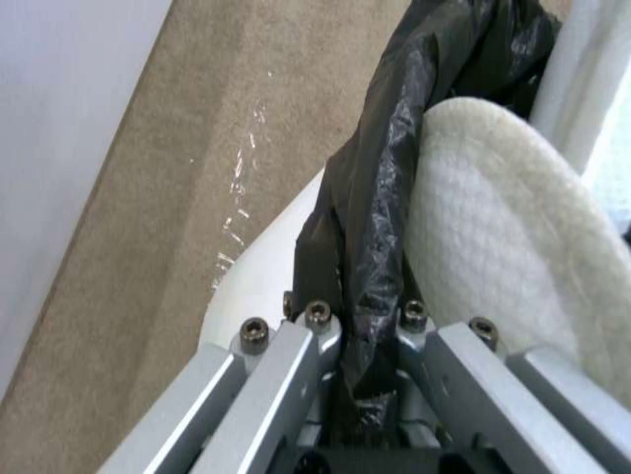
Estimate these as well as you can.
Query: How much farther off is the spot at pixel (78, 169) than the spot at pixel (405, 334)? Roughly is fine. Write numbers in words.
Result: Thirty-four centimetres.
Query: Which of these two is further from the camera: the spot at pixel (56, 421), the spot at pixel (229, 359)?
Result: The spot at pixel (56, 421).
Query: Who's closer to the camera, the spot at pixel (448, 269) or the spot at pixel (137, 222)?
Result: The spot at pixel (448, 269).
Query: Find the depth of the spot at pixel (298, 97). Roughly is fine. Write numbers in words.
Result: Sixty centimetres.
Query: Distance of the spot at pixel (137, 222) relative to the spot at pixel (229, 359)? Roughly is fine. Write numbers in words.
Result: Forty-seven centimetres.
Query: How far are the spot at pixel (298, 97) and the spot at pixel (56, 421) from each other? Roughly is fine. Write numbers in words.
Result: Fifty-one centimetres.
